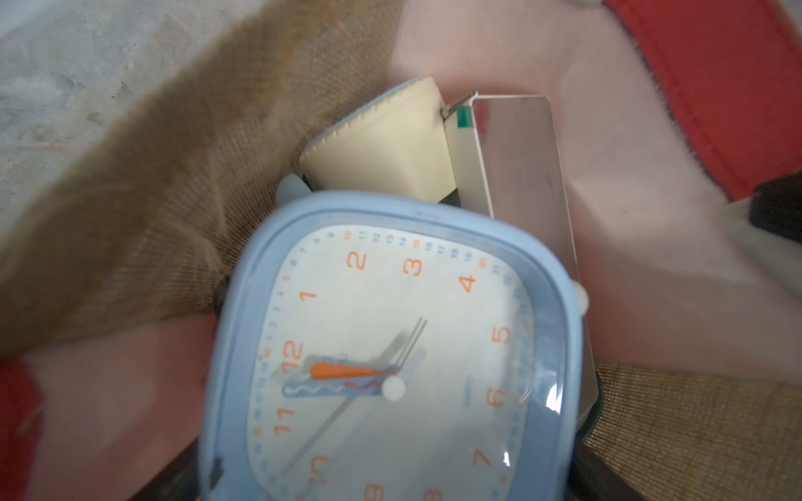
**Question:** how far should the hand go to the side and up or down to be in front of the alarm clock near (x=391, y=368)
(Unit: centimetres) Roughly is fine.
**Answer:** Left: 0 cm, up: 3 cm

